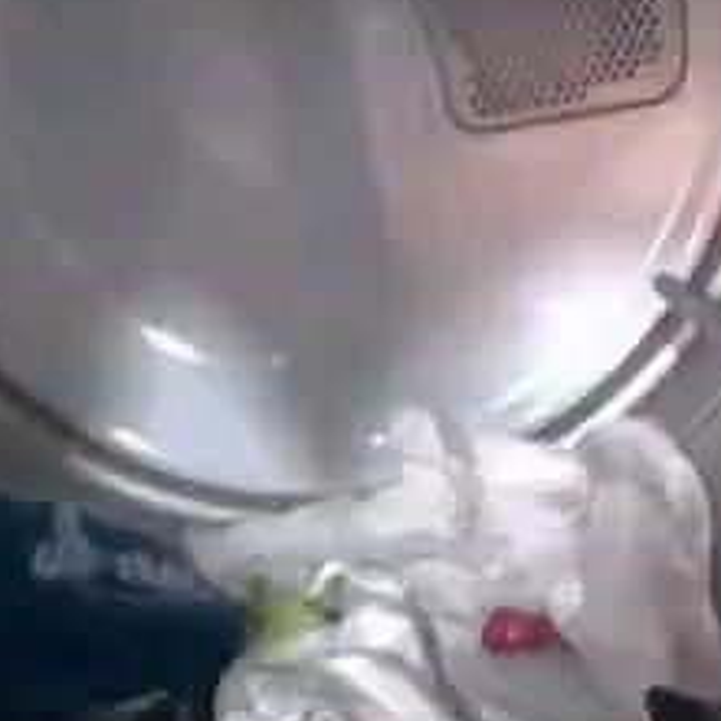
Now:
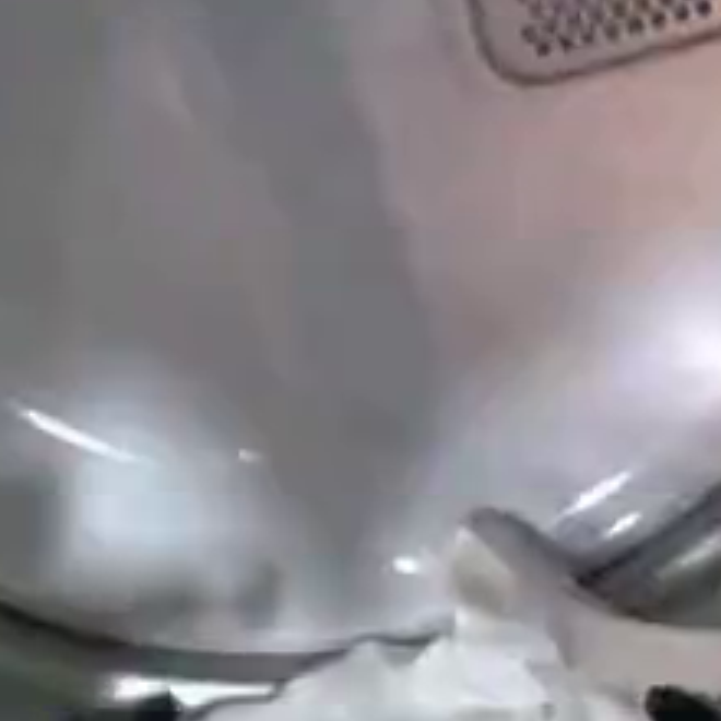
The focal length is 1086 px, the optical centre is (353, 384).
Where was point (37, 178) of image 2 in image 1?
[162, 163]
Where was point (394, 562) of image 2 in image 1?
[369, 437]
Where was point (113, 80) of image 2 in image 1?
[217, 107]
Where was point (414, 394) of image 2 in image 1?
[387, 324]
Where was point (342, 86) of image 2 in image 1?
[358, 123]
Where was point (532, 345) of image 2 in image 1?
[464, 298]
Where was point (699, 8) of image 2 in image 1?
[579, 96]
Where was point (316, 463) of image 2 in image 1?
[319, 365]
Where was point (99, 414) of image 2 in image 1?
[181, 321]
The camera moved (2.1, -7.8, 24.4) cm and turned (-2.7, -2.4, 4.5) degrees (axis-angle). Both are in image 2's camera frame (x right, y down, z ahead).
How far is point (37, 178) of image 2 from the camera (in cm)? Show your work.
Same point in image 1: (162, 163)
Lens distortion: small
With the camera's turn undone = (162, 163) rotated by (2.7, 2.4, -4.5) degrees = (188, 125)
Parallax in x = 188 − 37 = 151 px
Pixels from centre = 188 − 353 = -165 px
Depth = (focal length × move right − pixels from centre × move ahead) ÷ parallax = (1086 × 2.1 − (-165) × 24.4) ÷ 151 = (2280.6 − (-4026)) ÷ 151 = 6306.6 ÷ 151 = 41.8 cm
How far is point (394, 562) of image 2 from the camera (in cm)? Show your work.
Same point in image 1: (369, 437)
Lens distortion: small
With the camera's turn undone = (369, 437) rotated by (2.7, 2.4, -4.5) degrees = (417, 383)
Parallax in y = 383 − 562 = -179 px
Pixels from centre = 383 − 384 = -1 px
Depth = (focal length × move down − pixels from centre × move ahead) ÷ parallax = (1086 × (-7.8) − (-1) × 24.4) ÷ (-179) = (-8470.8 − (-24.4)) ÷ (-179) = -8446.4 ÷ (-179) = 47.2 cm
